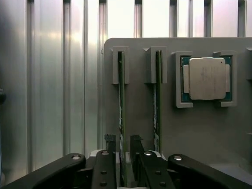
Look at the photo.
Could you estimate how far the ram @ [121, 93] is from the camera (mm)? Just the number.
167
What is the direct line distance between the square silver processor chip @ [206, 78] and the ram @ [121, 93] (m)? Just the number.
0.088
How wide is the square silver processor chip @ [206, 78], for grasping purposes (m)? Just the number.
0.039
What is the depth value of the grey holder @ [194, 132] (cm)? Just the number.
18.7
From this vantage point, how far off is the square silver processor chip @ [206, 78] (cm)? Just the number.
17.2
